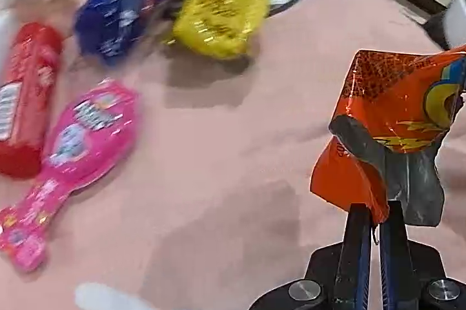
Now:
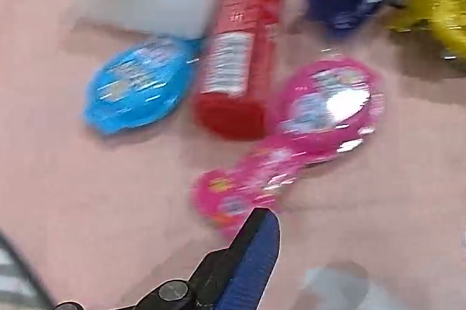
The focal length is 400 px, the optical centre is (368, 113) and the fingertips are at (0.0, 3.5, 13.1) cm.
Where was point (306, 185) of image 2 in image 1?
[75, 210]
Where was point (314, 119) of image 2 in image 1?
[70, 149]
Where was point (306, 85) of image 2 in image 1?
[71, 117]
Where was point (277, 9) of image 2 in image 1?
[53, 52]
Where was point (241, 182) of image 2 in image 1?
[21, 216]
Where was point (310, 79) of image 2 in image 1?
[73, 112]
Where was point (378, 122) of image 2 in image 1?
[136, 139]
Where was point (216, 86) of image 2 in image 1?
out of view
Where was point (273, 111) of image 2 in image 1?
[46, 147]
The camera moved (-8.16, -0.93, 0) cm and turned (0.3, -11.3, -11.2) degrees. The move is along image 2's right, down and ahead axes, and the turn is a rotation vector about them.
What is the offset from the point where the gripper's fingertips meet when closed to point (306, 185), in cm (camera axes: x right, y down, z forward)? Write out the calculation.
Match in image 1: (75, 210)
Lens distortion: too large to triangulate
Depth: about 16.3 cm
Right of the camera = (x - centre x) * depth / focal length = (306 - 368) * 16.3 / 400 = -2.5 cm
Down from the camera = (y - centre y) * depth / focal length = (185 - 113) * 16.3 / 400 = 2.9 cm
From the fingertips = (right, down, depth) - fingertips = (-2.5, 2.9, 16.3) - (0.0, 3.5, 13.1) = (-2.5, -0.6, 3.2) cm
Between the fingers? no
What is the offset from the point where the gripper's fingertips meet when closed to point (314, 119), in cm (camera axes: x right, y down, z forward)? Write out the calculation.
Match in image 1: (70, 149)
Lens distortion: too large to triangulate
Depth: about 16.6 cm
Right of the camera = (x - centre x) * depth / focal length = (314 - 368) * 16.6 / 400 = -2.2 cm
Down from the camera = (y - centre y) * depth / focal length = (119 - 113) * 16.6 / 400 = 0.2 cm
From the fingertips = (right, down, depth) - fingertips = (-2.2, 0.2, 16.6) - (0.0, 3.5, 13.1) = (-2.2, -3.3, 3.5) cm
Between the fingers? no
